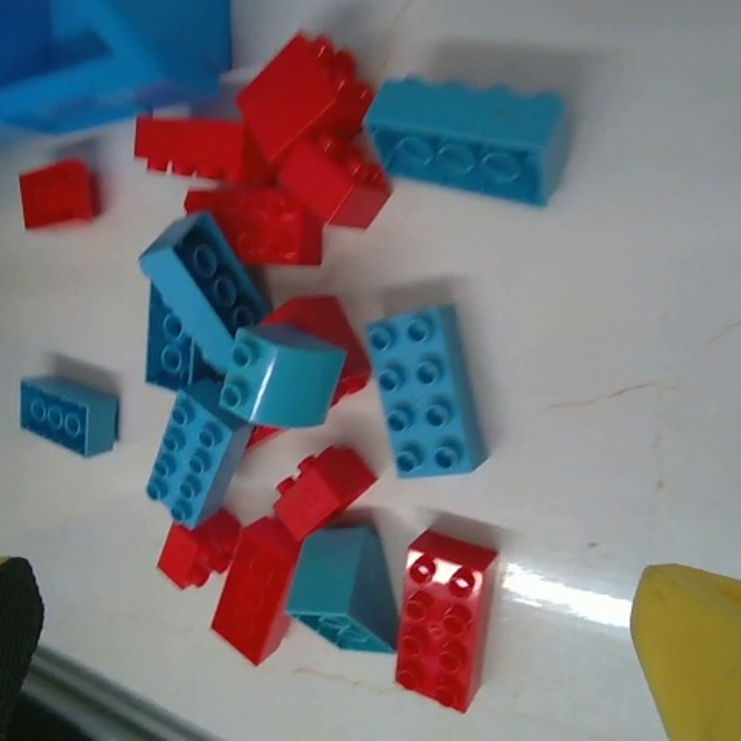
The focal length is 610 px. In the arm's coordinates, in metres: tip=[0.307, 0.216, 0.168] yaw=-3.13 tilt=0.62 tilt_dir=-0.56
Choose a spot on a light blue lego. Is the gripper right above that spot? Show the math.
Light blue lego: at (414, 348)
Spot straight below the gripper: (547, 409)
Gap right in the picture ≈ -0.046 m
Gap up in the picture ≈ 0.022 m
Picture right, in the arm's axes = (cos(yaw), sin(yaw)) = (cos(-3.13), sin(-3.13)) = (-1.000, -0.012)
Picture up, in the arm's axes = (-sin(yaw), cos(yaw)) = (0.012, -1.000)
Move = gap right · picture right + gap up · picture up = -0.046 · (-1.000, -0.012) + 0.022 · (0.012, -1.000) = (0.046, -0.021) m
New position = tip + move = (0.307, 0.216) + (0.046, -0.021) = (0.353, 0.195) m
Distance to move = √(0.046² + (-0.021)²) = 0.051 m
Lined up (within 0.02 m)? 0.051 ≥ 0.02, so no
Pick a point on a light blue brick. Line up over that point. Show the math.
Light blue brick: at (74, 416)
Spot straight below the gripper: (547, 409)
Gap right in the picture ≈ -0.250 m
Gap up in the picture ≈ -0.029 m
Picture right, in the arm's axes = (cos(yaw), sin(yaw)) = (cos(-3.13), sin(-3.13)) = (-1.000, -0.012)
Picture up, in the arm's axes = (-sin(yaw), cos(yaw)) = (0.012, -1.000)
Move = gap right · picture right + gap up · picture up = -0.250 · (-1.000, -0.012) + (-0.029) · (0.012, -1.000) = (0.250, 0.032) m
New position = tip + move = (0.307, 0.216) + (0.250, 0.032) = (0.557, 0.248) m
Distance to move = √(0.250² + 0.032²) = 0.252 m
Already lined up (within 0.02 m)? 0.252 ≥ 0.02, so no
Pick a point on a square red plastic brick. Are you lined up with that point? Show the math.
Square red plastic brick: at (57, 192)
Spot straight below the gripper: (547, 409)
Gap right in the picture ≈ -0.254 m
Gap up in the picture ≈ 0.094 m
Picture right, in the arm's axes = (cos(yaw), sin(yaw)) = (cos(-3.13), sin(-3.13)) = (-1.000, -0.012)
Picture up, in the arm's axes = (-sin(yaw), cos(yaw)) = (0.012, -1.000)
Move = gap right · picture right + gap up · picture up = -0.254 · (-1.000, -0.012) + 0.094 · (0.012, -1.000) = (0.255, -0.091) m
New position = tip + move = (0.307, 0.216) + (0.255, -0.091) = (0.562, 0.125) m
Distance to move = √(0.255² + (-0.091)²) = 0.271 m
Lined up (within 0.02 m)? 0.271 ≥ 0.02, so no
